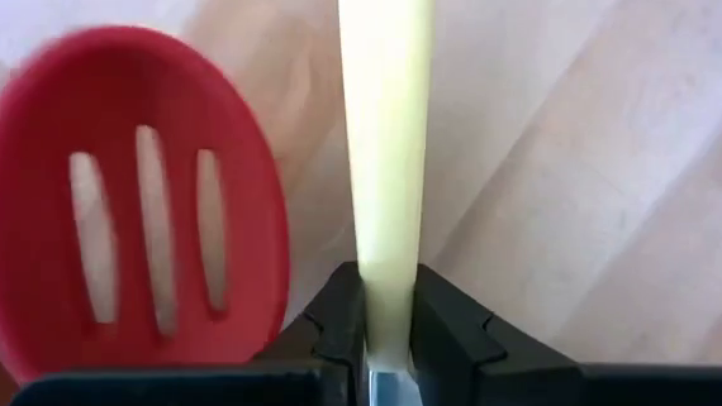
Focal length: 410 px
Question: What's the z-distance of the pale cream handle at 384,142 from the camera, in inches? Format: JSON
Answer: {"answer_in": 3.2}

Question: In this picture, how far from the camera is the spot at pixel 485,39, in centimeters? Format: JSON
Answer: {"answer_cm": 10.8}

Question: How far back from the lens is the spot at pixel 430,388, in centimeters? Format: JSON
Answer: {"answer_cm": 8.3}

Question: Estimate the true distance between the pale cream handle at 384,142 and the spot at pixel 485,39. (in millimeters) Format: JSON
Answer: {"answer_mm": 49}

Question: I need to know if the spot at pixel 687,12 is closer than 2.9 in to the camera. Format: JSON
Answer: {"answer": false}

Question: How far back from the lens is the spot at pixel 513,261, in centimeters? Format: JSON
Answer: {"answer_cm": 12.1}

